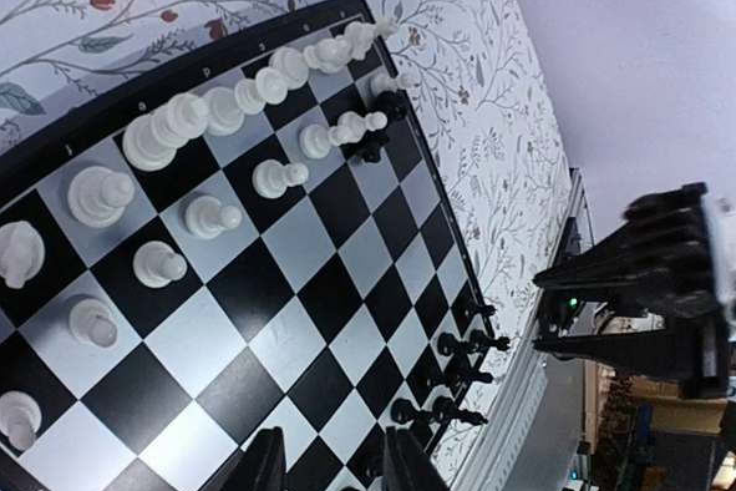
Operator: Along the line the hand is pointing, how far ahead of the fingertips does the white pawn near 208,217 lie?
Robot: 6.8cm
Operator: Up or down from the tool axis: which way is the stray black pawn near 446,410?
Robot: Down
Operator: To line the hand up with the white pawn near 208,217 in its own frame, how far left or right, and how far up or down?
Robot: 4.4cm left and 3.0cm up
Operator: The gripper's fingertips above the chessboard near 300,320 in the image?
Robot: No
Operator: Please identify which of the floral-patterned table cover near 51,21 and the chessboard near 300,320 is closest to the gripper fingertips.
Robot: The chessboard
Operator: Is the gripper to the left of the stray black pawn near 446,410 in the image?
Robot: Yes
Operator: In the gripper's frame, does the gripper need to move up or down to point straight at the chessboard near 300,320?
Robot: Down
